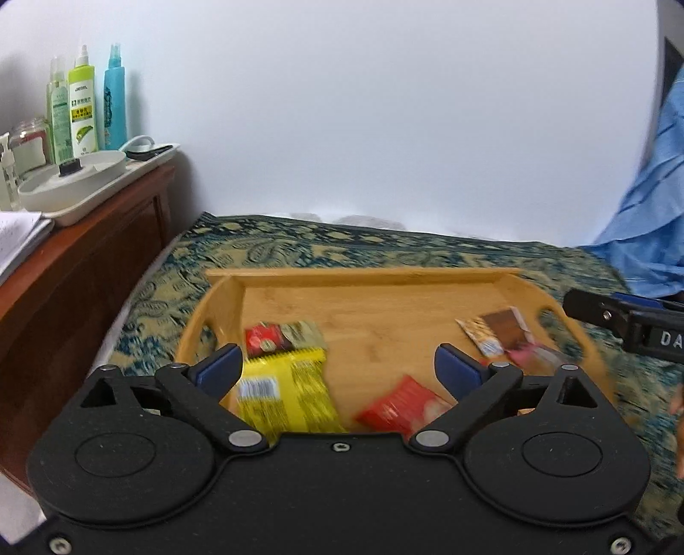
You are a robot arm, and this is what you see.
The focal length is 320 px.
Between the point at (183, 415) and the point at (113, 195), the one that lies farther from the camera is the point at (113, 195).
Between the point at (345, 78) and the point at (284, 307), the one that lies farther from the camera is the point at (345, 78).
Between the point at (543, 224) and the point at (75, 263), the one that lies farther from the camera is the point at (543, 224).
